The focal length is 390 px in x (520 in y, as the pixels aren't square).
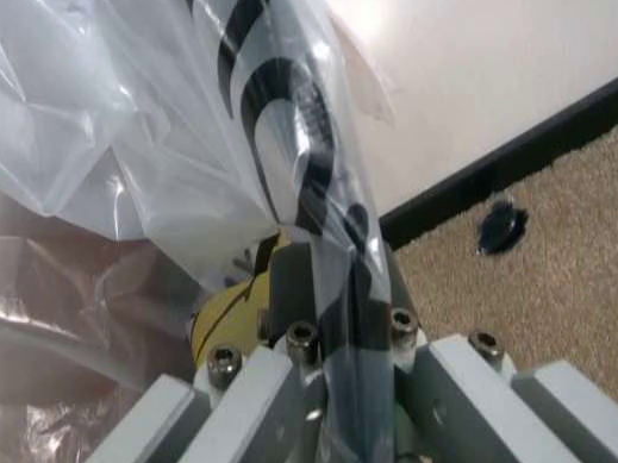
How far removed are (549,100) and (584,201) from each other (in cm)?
8.8

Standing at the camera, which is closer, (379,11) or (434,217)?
(379,11)

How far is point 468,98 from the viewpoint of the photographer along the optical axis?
16.48 inches

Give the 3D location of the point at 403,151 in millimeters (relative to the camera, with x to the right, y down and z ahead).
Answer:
(107, -68, 451)

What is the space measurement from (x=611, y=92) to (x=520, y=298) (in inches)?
7.35

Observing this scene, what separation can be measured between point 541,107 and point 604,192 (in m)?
0.090

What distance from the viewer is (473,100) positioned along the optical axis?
1.379 ft

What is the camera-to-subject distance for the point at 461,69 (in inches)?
15.72

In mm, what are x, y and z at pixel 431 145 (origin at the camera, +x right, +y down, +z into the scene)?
(139, -73, 449)

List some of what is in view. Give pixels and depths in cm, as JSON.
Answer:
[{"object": "small dark scrap", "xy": [498, 223], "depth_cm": 46.5}]

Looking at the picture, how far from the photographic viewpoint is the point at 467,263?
468mm

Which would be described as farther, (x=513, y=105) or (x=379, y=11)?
(x=513, y=105)

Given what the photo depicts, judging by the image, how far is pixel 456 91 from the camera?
1.354 ft

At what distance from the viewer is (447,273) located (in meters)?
0.477

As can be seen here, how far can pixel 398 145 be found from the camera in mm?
446

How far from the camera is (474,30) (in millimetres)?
377

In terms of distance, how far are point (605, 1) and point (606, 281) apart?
0.640 ft
